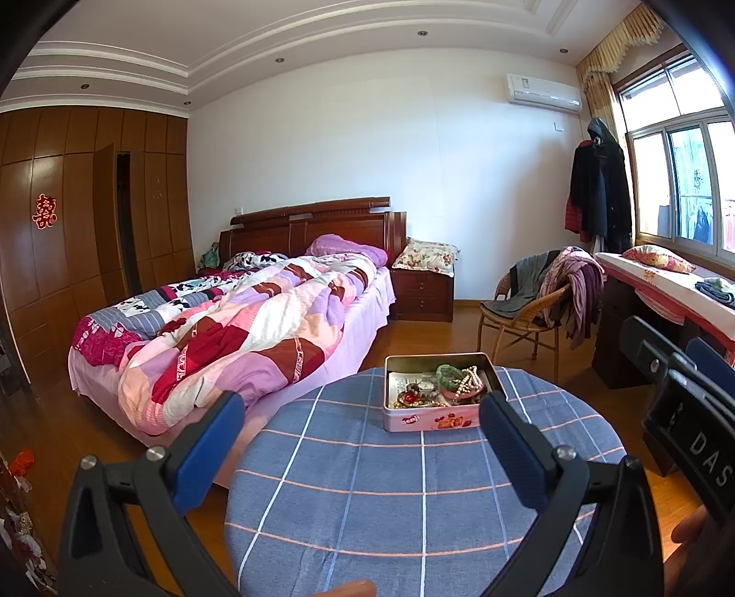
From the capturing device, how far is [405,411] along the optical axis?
39.4 centimetres

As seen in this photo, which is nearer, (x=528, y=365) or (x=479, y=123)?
(x=528, y=365)

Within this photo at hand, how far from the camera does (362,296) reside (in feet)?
5.378

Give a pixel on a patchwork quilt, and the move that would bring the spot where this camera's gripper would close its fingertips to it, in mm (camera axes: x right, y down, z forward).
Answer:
(239, 331), offset (-431, 32, 820)

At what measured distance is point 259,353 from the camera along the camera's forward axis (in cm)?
75.7

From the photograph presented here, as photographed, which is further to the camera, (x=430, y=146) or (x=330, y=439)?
(x=430, y=146)

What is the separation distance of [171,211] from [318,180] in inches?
76.28

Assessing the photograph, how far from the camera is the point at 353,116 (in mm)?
2281

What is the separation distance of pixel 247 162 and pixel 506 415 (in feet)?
11.147

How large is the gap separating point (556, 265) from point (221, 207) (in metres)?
3.354

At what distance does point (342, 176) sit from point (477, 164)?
4.234ft

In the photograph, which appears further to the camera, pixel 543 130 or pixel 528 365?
pixel 543 130

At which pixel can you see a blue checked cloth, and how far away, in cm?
(367, 501), 29.0 cm

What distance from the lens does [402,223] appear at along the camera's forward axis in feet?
7.663

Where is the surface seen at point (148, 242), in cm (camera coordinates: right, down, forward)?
(-239.7, -80.3, 247.0)

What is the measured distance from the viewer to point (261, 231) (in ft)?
8.909

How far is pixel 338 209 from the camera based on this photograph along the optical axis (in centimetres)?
249.7

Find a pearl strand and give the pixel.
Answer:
(468, 381)

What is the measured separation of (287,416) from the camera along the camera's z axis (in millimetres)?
439

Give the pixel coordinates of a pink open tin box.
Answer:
(431, 420)

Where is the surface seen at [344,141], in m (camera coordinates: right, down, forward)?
(-0.136, -1.676, 2.382)
